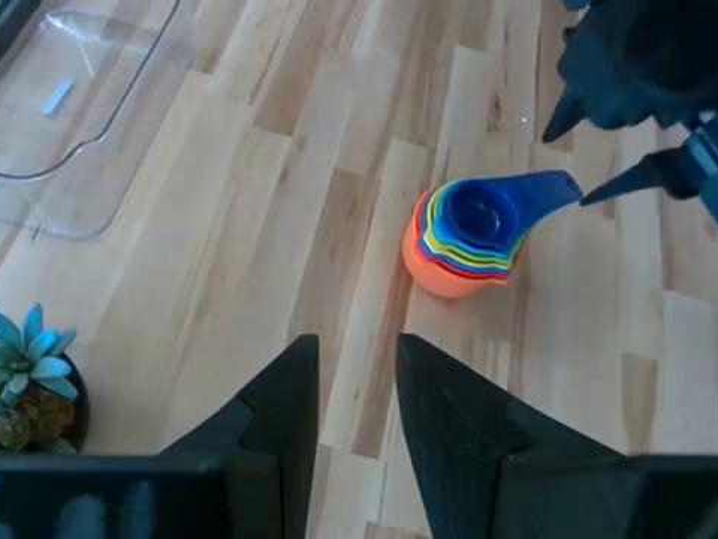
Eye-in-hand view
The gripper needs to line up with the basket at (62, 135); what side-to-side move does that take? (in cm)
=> Left: 23.3 centimeters
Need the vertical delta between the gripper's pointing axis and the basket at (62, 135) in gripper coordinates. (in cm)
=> Up: 2.6 centimeters
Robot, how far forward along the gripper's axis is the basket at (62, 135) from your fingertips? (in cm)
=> ~33.3 centimeters
